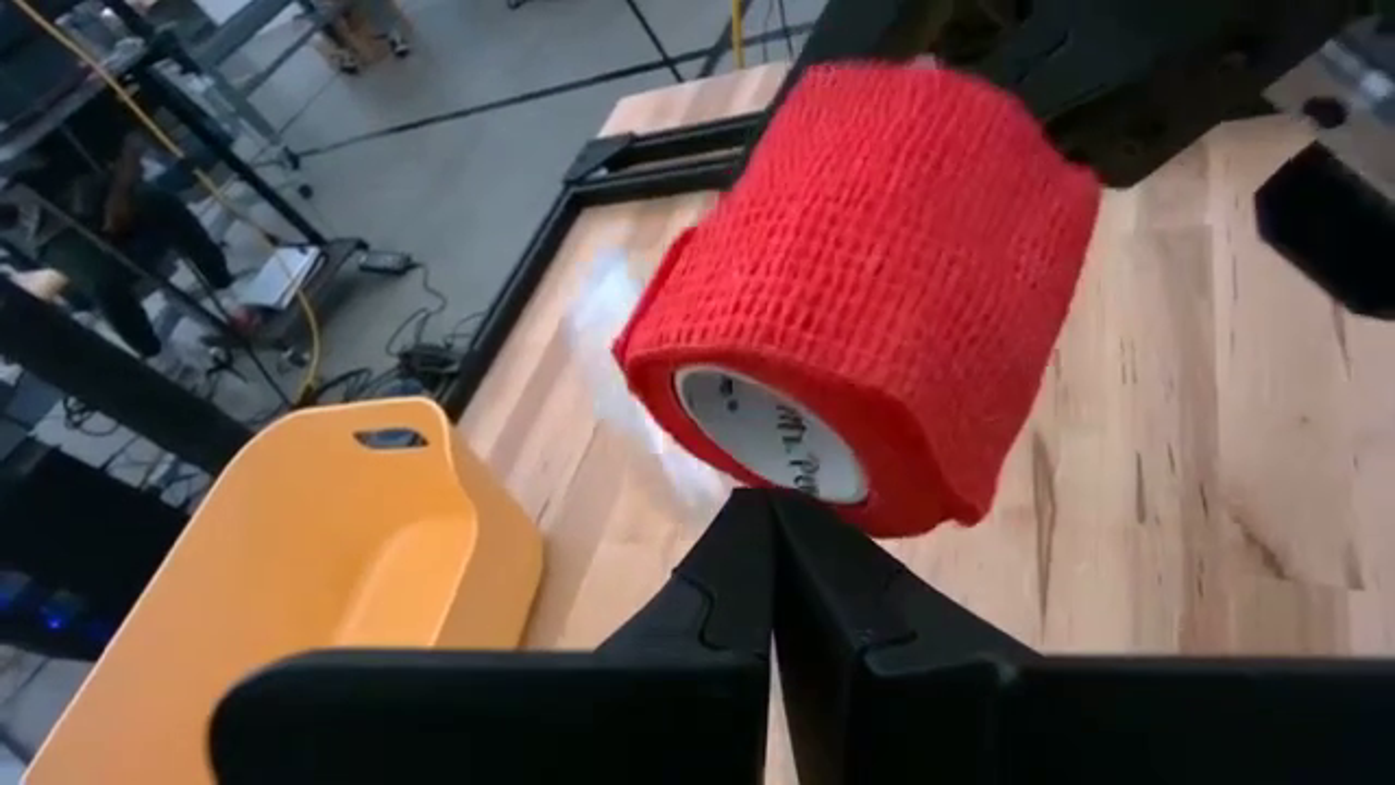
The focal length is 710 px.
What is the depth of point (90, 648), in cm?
224.5
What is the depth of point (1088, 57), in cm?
10.2
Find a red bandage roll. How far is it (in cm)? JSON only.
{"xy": [835, 341], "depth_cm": 8.2}
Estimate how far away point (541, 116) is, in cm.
323.1
